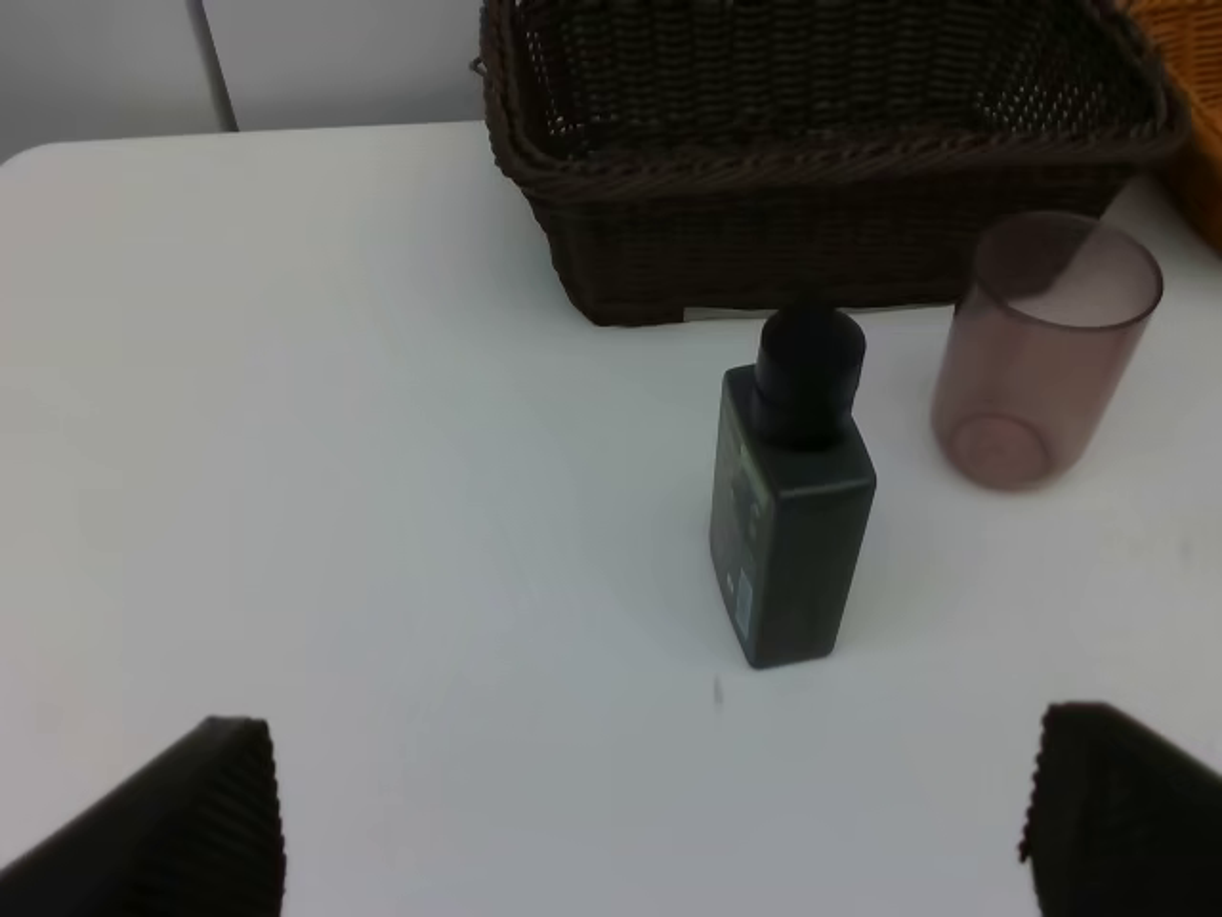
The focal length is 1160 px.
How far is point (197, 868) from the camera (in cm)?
9.2
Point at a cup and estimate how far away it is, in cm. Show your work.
Location: (1062, 297)
Opposite edges: (968, 476), (1094, 220)
Size in the image = sqrt((1094 - 968)**2 + (476 - 220)**2) = 285 px
Actual size ~ 11.1 cm
Depth = focal length * actual size / size in the image = 1160 * 11.1 / 285 = 45.2 cm
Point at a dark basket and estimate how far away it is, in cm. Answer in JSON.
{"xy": [617, 106], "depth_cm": 64.1}
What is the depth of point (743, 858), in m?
0.38
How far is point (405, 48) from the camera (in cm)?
69.5
